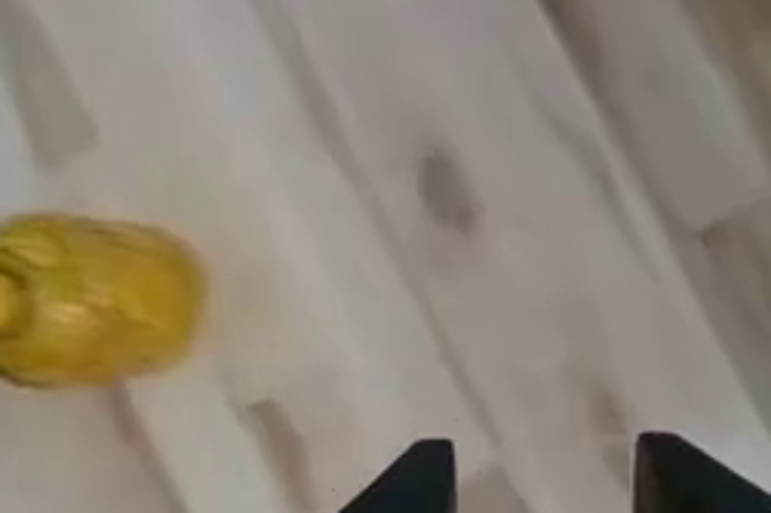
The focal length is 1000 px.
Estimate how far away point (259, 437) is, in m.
0.401
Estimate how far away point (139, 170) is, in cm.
40.9
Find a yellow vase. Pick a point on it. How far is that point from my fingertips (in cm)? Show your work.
Where the fingertips would meet: at (548, 477), depth ≈ 10.9 cm
Yellow vase: at (75, 296), depth ≈ 32.6 cm
Forward = object depth - fingertip depth = 32.6 - 10.9 = 21.7 cm
Right of the fingertips ≈ -13.5 cm
Down from the fingertips ≈ -2.2 cm
Distance = √(forward² + right² + down²) = √(21.7² + (-13.5)² + (-2.2)²) = 25.7 cm
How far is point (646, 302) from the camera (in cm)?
36.9
